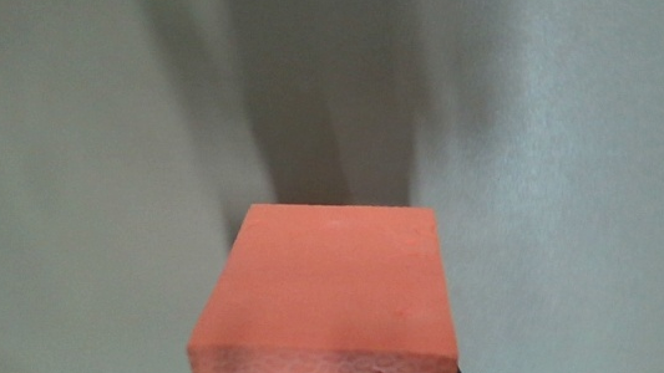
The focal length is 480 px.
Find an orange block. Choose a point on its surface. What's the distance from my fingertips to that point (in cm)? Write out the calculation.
Where the fingertips would meet: at (338, 347), depth ≈ 16.4 cm
Orange block: at (322, 347), depth ≈ 10.0 cm
Forward = object depth − fingertip depth = 10.0 − 16.4 = -6.4 cm
Right of the fingertips ≈ 0.1 cm
Down from the fingertips ≈ -2.3 cm
Distance = √(forward² + right² + down²) = √((-6.4)² + 0.1² + (-2.3)²) = 6.8 cm
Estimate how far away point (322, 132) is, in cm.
20.8
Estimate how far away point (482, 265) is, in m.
0.225
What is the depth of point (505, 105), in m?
0.192
